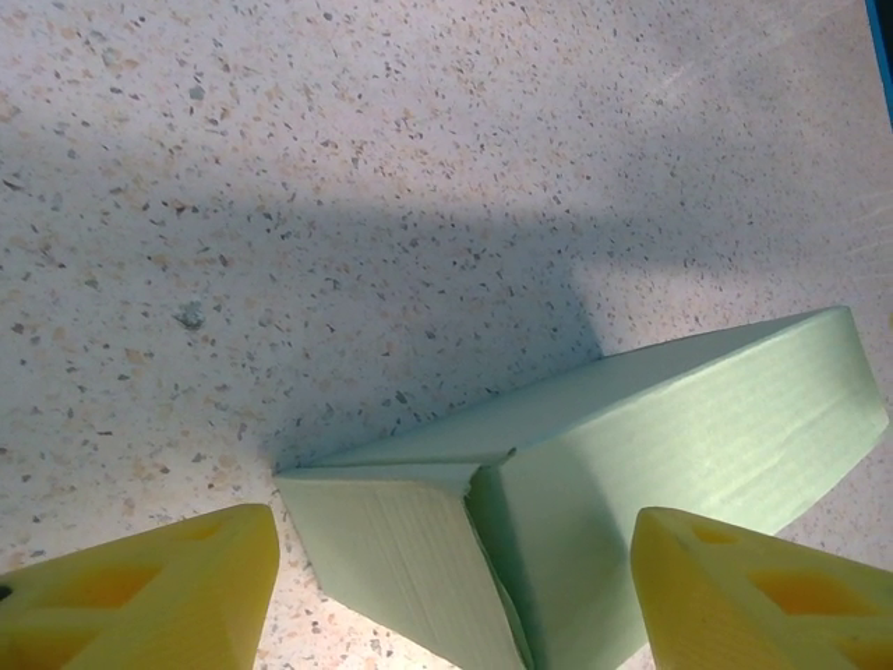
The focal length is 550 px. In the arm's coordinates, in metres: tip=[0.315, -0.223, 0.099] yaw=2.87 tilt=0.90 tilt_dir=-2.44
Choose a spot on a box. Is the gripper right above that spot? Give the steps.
Box: pixel (656, 447)
Spot straight below the gripper: (453, 533)
Offset right in the image: about 0.041 m
Offset up in the image: about 0.014 m
Image right, in the arm's axes = (cos(yaw), sin(yaw)) = (cos(2.87), sin(2.87)) = (-0.963, 0.268)
Image up, in the arm's axes = (-sin(yaw), cos(yaw)) = (-0.268, -0.963)
Move = offset right * image right + offset up * image up = 0.041 * (-0.963, 0.268) + 0.014 * (-0.268, -0.963) = (-0.043, -0.002) m
Goal = tip + move = (0.315, -0.223) + (-0.043, -0.002) = (0.272, -0.225) m
Distance to move = sqrt((-0.043)^2 + (-0.002)^2) = 0.043 m
Lined up (within 0.02 m)? 0.043 >= 0.02, so no
